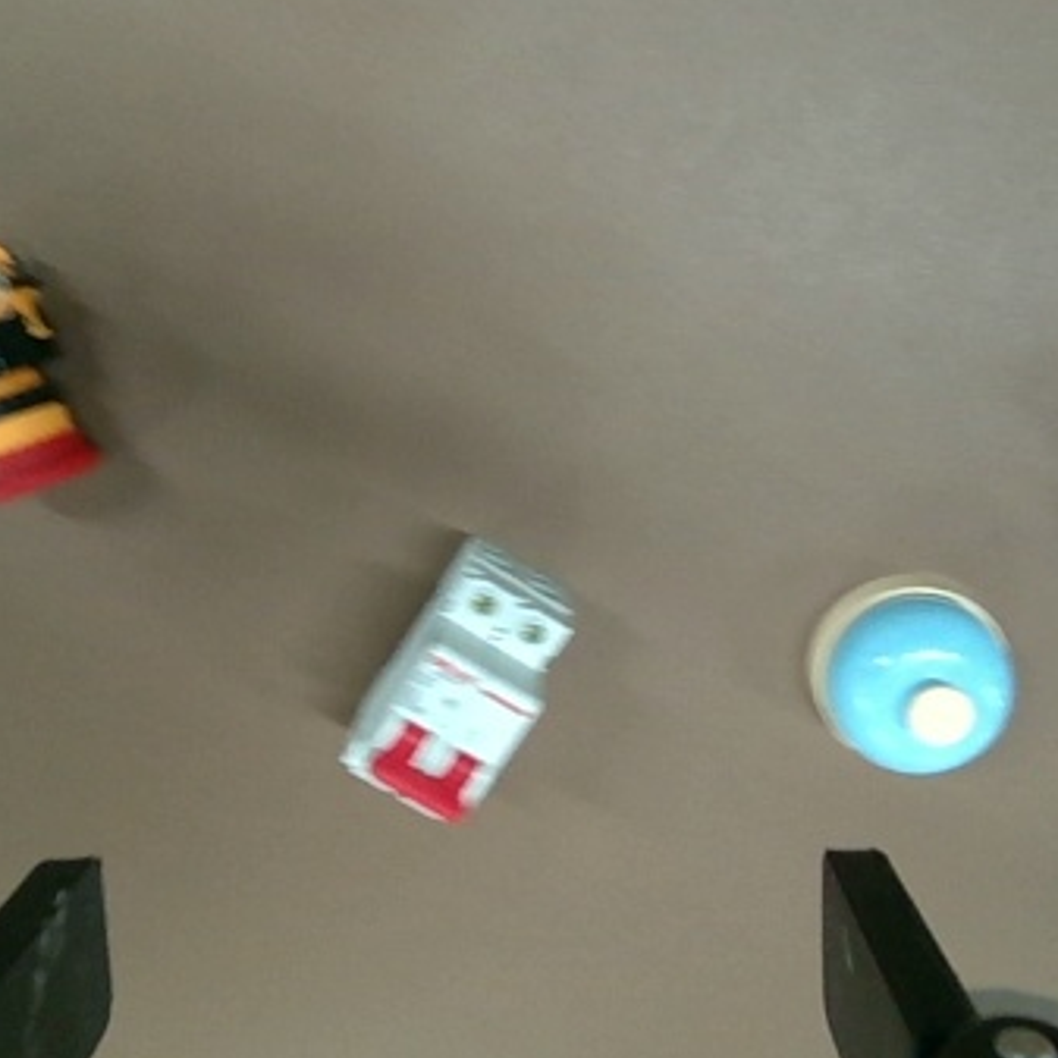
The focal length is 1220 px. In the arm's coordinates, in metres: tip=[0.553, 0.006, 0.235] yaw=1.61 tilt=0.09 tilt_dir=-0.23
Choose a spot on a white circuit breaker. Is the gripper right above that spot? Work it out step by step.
White circuit breaker: pixel (456, 701)
Going straight down, the gripper lands at: (520, 467)
Gap right in the picture ≈ -0.017 m
Gap up in the picture ≈ -0.054 m
Picture right, in the arm's axes = (cos(yaw), sin(yaw)) = (cos(1.61), sin(1.61)) = (-0.039, 0.999)
Picture up, in the arm's axes = (-sin(yaw), cos(yaw)) = (-0.999, -0.039)
Move = gap right · picture right + gap up · picture up = -0.017 · (-0.039, 0.999) + (-0.054) · (-0.999, -0.039) = (0.055, -0.015) m
Target = tip + move = (0.553, 0.006) + (0.055, -0.015) = (0.608, -0.009) m
Length of the move = √(0.055² + (-0.015)²) = 0.057 m
Lined up (within 0.02 m)? 0.057 ≥ 0.02, so no
